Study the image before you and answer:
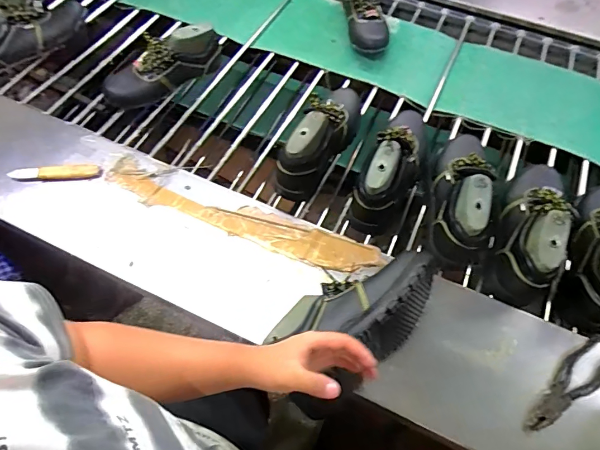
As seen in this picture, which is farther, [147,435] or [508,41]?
[508,41]

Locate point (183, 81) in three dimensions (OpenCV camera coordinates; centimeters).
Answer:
(-26.8, -32.9, 92.0)

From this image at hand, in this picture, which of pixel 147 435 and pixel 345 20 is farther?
pixel 345 20

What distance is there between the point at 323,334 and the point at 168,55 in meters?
0.722

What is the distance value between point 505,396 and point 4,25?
4.139 feet

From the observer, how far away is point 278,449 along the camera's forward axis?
120.8cm

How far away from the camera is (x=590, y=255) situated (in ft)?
2.248

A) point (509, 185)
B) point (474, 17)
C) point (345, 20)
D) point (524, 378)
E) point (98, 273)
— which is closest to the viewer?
point (524, 378)

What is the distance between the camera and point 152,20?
44.38 inches

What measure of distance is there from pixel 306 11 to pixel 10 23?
0.744 meters

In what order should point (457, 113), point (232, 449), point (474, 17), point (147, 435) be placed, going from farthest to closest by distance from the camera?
point (474, 17), point (457, 113), point (232, 449), point (147, 435)

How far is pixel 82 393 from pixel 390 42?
1058 mm

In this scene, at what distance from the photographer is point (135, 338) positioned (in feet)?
1.550

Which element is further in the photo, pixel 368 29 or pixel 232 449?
pixel 368 29

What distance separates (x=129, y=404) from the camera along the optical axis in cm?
32.8

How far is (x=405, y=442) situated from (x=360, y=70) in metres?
0.950

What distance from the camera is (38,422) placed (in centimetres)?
24.2

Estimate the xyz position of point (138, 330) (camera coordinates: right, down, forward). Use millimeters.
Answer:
(-195, 128, 483)

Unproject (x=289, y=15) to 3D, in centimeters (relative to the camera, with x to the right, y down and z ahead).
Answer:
(-3.2, -60.9, 116.1)

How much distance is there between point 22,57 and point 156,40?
1.141ft

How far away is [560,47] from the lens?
1.138 metres

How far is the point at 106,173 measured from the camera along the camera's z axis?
0.790m

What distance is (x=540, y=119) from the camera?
95.0 centimetres
